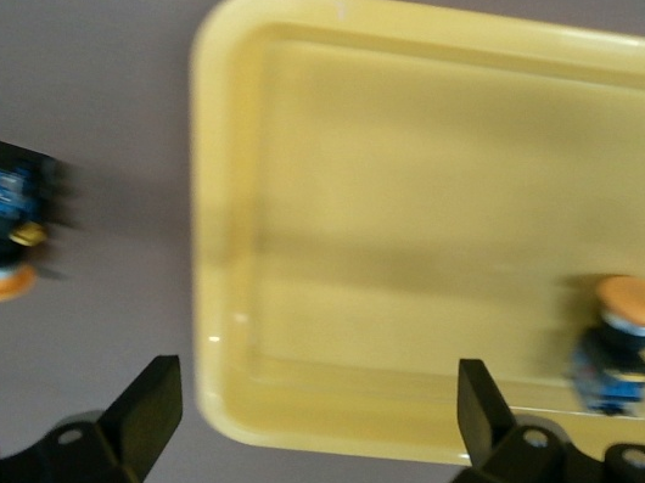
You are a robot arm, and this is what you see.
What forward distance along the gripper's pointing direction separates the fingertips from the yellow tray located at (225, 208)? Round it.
7 cm ahead.
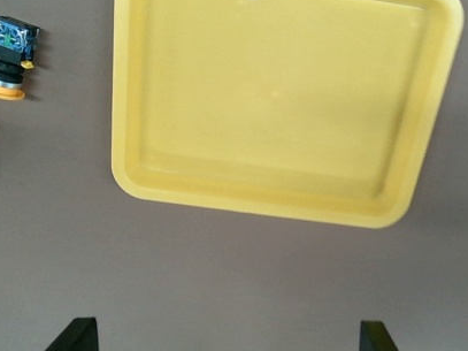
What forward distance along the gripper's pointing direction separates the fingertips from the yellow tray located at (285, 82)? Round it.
33 cm ahead.
